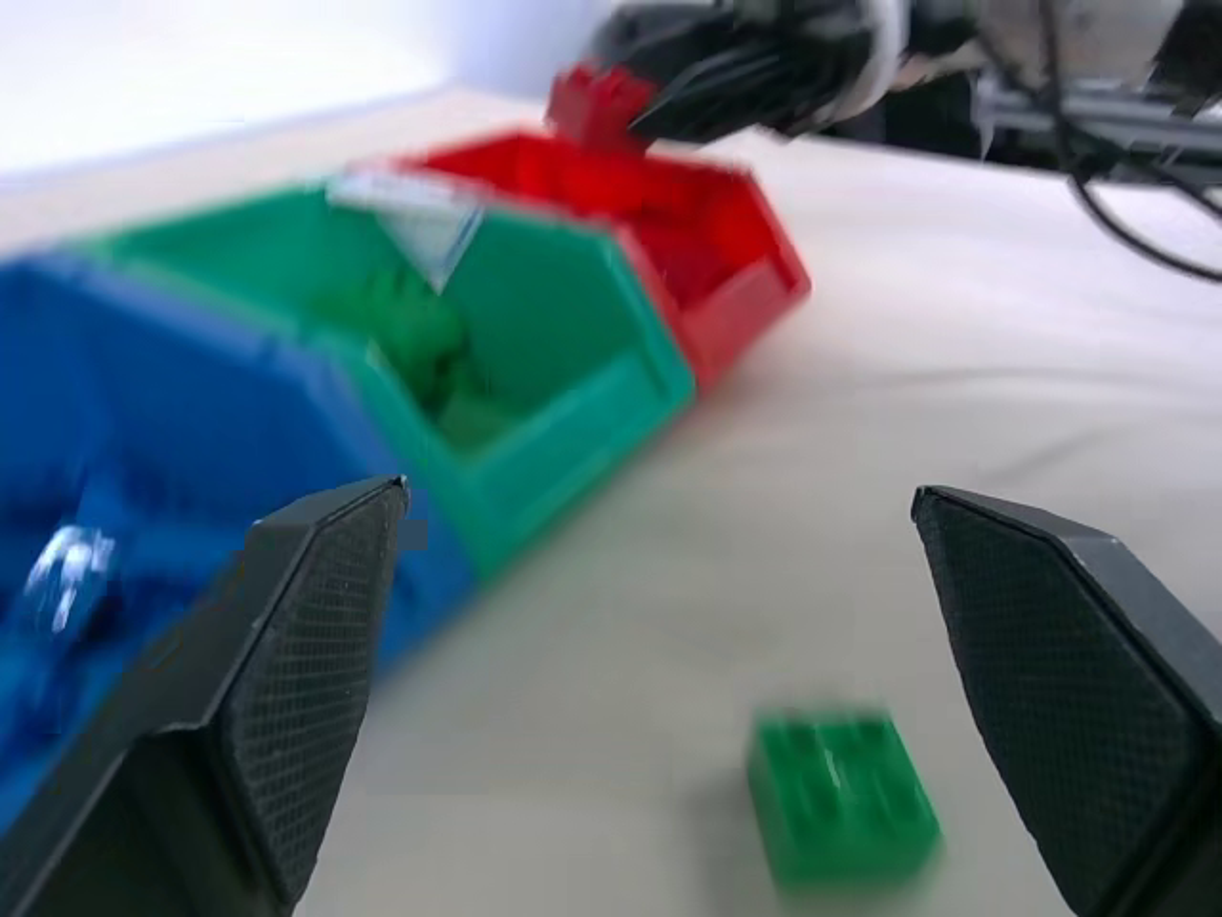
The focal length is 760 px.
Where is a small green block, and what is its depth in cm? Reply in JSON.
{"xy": [842, 803], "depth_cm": 15.5}
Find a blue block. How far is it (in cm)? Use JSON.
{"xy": [107, 425], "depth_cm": 23.4}
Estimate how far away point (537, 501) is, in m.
0.21
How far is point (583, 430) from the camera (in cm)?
23.5
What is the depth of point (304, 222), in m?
0.30
